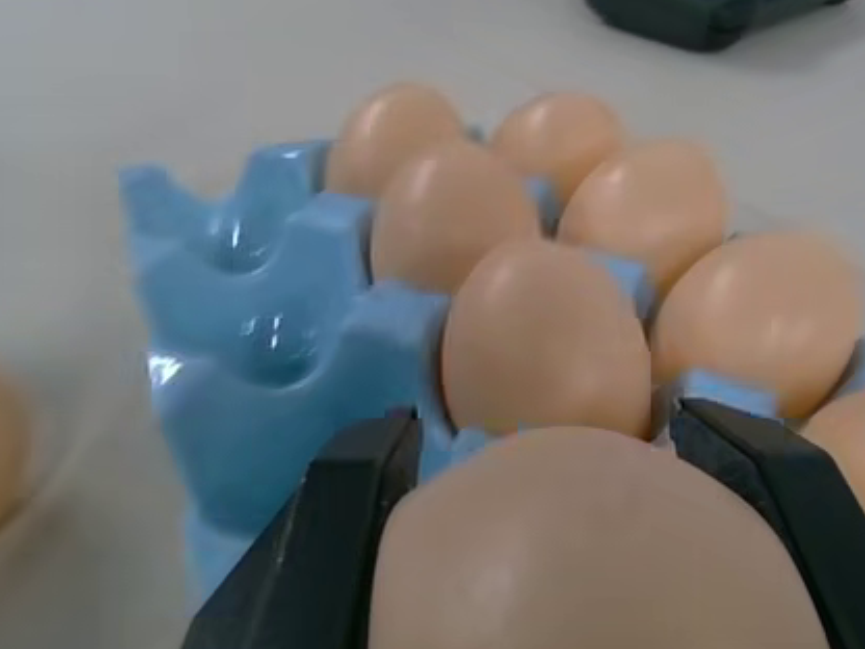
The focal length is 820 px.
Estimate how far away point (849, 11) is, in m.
0.51
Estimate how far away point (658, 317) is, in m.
0.18
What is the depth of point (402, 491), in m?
0.08
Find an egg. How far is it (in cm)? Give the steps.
Pixel: (764, 313)
Endpoints: (671, 290), (856, 340)
Size in the image = √((856 - 671)² + (340 - 290)²) = 192 px
Actual size ≈ 3.8 cm
Distance = focal length × actual size / size in the image = 820 × 3.8 / 192 = 16.2 cm
